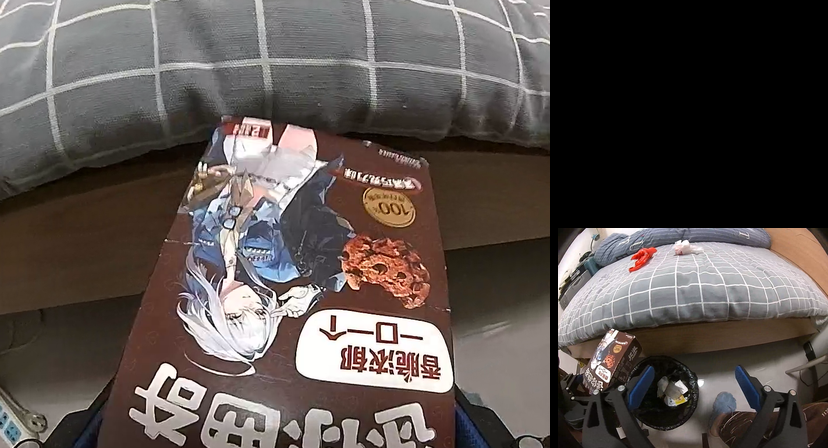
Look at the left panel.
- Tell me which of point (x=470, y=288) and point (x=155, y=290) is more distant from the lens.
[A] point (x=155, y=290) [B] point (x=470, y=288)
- B
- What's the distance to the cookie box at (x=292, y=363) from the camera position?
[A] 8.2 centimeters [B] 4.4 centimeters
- A
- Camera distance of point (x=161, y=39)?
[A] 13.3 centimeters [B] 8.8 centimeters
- A
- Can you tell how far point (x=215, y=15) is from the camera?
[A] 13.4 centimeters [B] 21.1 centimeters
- A
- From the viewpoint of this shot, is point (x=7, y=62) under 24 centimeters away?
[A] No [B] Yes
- B
